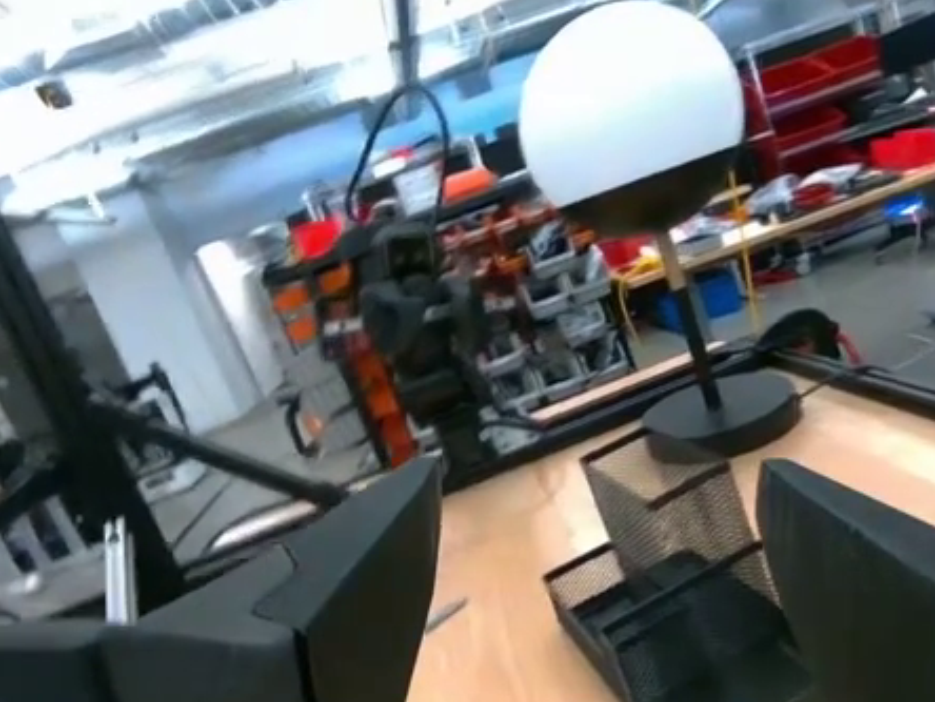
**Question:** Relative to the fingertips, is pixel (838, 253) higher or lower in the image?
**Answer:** higher

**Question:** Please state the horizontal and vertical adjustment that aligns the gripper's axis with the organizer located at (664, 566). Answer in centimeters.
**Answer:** right: 6.2 centimeters, down: 17.7 centimeters

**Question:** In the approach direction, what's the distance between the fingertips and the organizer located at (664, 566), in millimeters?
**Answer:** 216 millimeters

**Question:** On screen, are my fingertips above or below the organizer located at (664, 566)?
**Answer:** above

